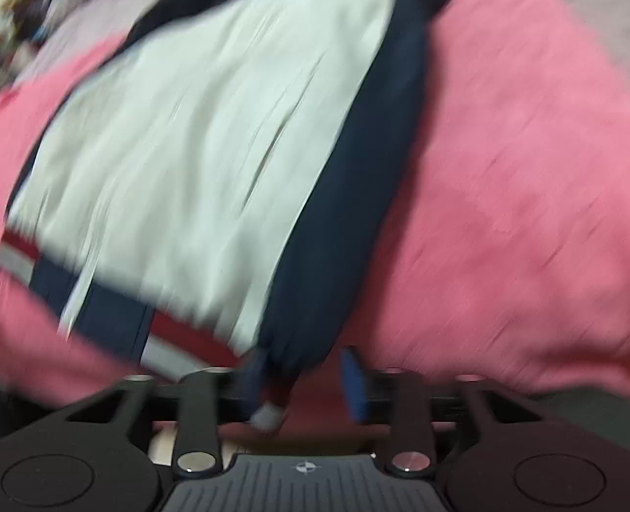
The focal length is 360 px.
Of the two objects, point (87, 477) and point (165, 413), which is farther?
point (165, 413)

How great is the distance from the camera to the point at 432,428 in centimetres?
6.5

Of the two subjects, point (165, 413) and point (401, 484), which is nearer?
point (401, 484)

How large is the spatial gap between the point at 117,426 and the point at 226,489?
29mm

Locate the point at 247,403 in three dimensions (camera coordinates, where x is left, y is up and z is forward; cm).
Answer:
(1.6, -3.5, 8.1)

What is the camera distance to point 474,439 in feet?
0.201

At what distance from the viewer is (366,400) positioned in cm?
8.1

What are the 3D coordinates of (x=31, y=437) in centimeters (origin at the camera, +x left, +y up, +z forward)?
(5.5, -3.5, 4.9)

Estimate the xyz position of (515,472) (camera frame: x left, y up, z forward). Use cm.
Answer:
(-3.5, -3.6, 4.8)

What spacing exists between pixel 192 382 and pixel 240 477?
0.124ft

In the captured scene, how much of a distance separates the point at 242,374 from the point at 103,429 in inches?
1.72

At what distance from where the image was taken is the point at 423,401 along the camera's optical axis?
0.077m

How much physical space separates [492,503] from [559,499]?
0.012 meters

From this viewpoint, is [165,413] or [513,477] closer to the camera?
[513,477]

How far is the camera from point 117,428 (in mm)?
59

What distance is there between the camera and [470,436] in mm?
64

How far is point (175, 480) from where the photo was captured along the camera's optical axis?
0.051m

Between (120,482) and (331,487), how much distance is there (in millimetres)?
35

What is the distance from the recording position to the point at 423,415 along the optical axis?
0.233ft

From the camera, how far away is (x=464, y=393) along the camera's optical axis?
79 millimetres
